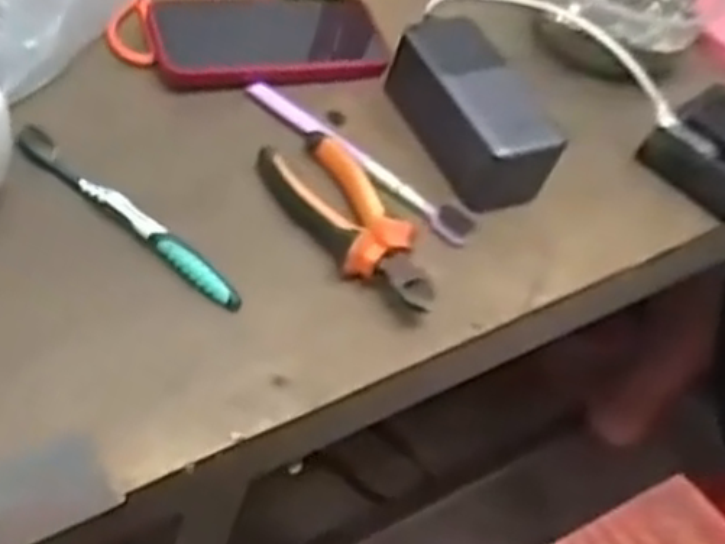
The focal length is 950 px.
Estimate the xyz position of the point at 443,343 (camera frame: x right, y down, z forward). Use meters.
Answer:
(0.043, 0.044, 0.592)

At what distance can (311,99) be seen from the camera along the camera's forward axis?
68.4cm

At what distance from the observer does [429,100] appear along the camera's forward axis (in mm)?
660

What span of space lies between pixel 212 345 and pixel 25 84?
22.6 centimetres

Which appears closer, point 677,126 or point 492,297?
point 492,297

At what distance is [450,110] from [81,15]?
0.844ft

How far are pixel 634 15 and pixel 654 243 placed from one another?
19.4 centimetres

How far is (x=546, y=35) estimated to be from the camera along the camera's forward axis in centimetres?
78.6

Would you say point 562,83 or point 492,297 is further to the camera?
point 562,83

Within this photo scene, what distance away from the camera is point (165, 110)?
649 mm

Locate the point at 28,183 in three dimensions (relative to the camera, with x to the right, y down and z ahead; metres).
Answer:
(-0.205, -0.057, 0.566)

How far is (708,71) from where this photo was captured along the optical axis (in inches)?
31.07

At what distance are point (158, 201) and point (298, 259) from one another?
3.76 inches

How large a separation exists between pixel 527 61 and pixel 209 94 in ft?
0.782

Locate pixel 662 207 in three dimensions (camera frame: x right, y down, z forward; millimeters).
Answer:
(183, -37, 700)

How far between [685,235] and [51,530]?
45.1cm

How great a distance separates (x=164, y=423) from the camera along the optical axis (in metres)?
0.499

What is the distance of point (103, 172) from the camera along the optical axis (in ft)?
1.951

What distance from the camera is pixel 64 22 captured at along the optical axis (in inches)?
25.40

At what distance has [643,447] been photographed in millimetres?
1239
